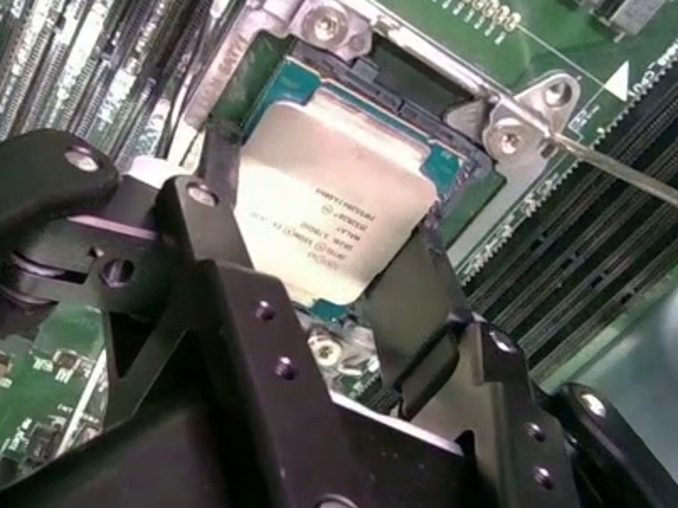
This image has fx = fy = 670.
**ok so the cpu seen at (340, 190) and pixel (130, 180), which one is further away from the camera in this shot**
I think the cpu seen at (340, 190).

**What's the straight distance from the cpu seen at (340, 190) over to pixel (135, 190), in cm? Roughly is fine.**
They're about 5 centimeters apart.

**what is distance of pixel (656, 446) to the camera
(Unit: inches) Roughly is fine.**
The camera is 7 inches from pixel (656, 446).

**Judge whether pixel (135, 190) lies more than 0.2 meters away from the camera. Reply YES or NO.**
NO.

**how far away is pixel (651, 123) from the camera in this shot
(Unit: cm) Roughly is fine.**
Close to 15 centimeters.

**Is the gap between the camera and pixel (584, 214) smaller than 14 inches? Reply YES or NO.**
YES.

